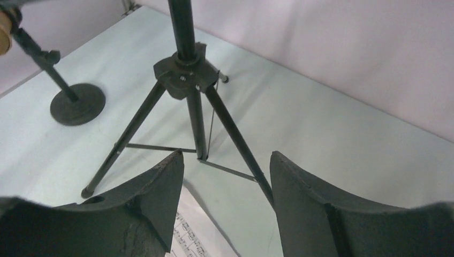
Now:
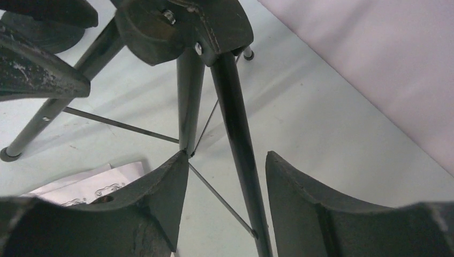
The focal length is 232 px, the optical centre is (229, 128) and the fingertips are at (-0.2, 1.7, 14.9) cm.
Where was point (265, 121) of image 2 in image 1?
[251, 121]
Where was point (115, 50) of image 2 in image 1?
[157, 100]
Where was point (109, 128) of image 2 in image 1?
[152, 152]
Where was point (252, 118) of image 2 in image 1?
[241, 121]
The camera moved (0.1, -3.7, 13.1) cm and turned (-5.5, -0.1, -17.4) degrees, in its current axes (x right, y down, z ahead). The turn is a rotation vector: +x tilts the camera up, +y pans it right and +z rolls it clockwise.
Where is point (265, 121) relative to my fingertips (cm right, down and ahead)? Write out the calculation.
Match in image 1: (251, 121)
Lens distortion: small
Without the rotation = (251, 121) rotated by (5.5, 0.1, 17.4) degrees = (256, 106)
Shift in y = 106 - 121 = -15 px
Pixels from centre = 106 - 128 = -22 px
Depth = (focal length · move down - pixels from centre · move ahead) / shift = (232 · (-3.7) - (-22) · 13.1) / (-15) = (-858.4 - (-288.2)) / (-15) = -570.2 / (-15) = 38.0 cm
Right of the camera = (x - centre x) · depth / focal length = (265 - 229) · 38.0 / 232 = 5.9 cm
Down from the camera = (y - centre y) · depth / focal length = (121 - 128) · 38.0 / 232 = -1.1 cm
From the fingertips = (right, down, depth) - fingertips = (5.9, -1.1, 38.0) - (-0.2, 1.7, 14.9) = (6.1, -2.8, 23.1) cm
Between the fingers? no
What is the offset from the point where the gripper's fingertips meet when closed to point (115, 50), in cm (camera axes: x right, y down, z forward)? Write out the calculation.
Match in image 1: (157, 100)
Lens distortion: small
Without the rotation = (157, 100) rotated by (5.5, 0.1, 17.4) degrees = (171, 57)
Shift in x = 171 - 115 = 56 px
Pixels from centre = 171 - 229 = -58 px
Depth = (focal length · move right - pixels from centre · move ahead) / shift = (232 · 0.1 - (-58) · 13.1) / 56 = (23.2 - (-759.8)) / 56 = 783 / 56 = 14.0 cm
Right of the camera = (x - centre x) · depth / focal length = (115 - 229) · 14.0 / 232 = -6.9 cm
Down from the camera = (y - centre y) · depth / focal length = (50 - 128) · 14.0 / 232 = -4.7 cm
From the fingertips = (right, down, depth) - fingertips = (-6.9, -4.7, 14.0) - (-0.2, 1.7, 14.9) = (-6.7, -6.4, -0.9) cm
Between the fingers? no
